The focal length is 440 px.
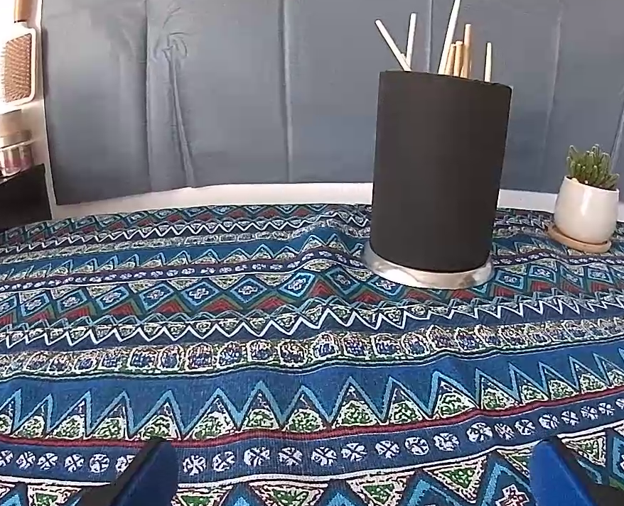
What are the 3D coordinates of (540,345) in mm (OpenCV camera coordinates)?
(151, 58, 257)

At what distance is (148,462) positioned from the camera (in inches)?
3.55

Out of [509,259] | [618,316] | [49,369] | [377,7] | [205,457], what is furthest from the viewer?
[377,7]

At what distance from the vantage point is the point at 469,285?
1.112 ft

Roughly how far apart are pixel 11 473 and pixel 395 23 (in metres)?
0.644

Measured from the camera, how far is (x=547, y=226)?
0.506 metres

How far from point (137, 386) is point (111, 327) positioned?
74mm

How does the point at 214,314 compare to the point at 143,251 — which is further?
the point at 143,251

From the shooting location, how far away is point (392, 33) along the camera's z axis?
1.847 feet

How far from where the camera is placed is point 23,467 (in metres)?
0.159

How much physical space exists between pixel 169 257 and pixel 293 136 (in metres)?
0.298

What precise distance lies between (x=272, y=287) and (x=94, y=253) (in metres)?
0.212

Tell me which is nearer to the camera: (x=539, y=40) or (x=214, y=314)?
(x=214, y=314)

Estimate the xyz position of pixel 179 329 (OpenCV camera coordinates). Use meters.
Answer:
(-0.088, 0.048, 0.278)

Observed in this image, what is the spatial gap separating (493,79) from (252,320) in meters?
0.531

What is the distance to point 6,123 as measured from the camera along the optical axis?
1.740 feet

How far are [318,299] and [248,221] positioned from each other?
20.6cm

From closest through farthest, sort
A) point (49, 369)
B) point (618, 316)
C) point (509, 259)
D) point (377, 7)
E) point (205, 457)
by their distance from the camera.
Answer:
1. point (205, 457)
2. point (49, 369)
3. point (618, 316)
4. point (509, 259)
5. point (377, 7)

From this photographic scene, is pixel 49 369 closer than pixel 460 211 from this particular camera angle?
Yes

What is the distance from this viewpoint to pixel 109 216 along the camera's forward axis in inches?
20.38

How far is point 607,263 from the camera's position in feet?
1.332

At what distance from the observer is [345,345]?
256mm

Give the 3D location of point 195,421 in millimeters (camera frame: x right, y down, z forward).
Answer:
(-59, 81, 199)
